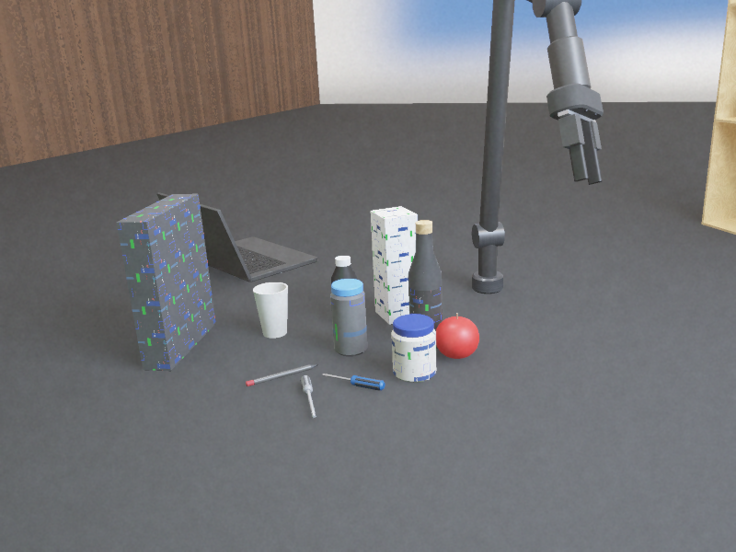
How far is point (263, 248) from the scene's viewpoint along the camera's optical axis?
182.5 cm

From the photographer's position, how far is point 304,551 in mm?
745

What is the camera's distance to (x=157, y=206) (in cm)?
119.5

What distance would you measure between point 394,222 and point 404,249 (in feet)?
0.20

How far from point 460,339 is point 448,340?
0.067 feet

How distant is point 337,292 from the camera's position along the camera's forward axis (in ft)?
3.81

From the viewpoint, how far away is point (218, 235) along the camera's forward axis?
5.188 feet

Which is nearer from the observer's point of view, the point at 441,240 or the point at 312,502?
the point at 312,502

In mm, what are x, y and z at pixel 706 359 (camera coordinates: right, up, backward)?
(570, -140, -1125)

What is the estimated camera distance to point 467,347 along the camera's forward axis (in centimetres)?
113.8

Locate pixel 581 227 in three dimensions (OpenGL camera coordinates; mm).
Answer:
(612, 138, -1910)

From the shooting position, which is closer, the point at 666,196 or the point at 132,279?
the point at 132,279

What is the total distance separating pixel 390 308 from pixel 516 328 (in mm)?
246

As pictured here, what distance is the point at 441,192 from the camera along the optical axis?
2429 mm

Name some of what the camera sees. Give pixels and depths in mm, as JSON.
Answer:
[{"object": "jar", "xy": [414, 348], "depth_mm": 1070}, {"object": "screwdriver", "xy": [362, 382], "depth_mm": 1082}, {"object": "pen", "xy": [280, 374], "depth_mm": 1133}, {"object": "laptop", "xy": [251, 248], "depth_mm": 1831}]

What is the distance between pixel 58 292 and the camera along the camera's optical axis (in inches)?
63.33

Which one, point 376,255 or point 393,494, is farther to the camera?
point 376,255

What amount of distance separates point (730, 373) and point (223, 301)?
1.00 meters
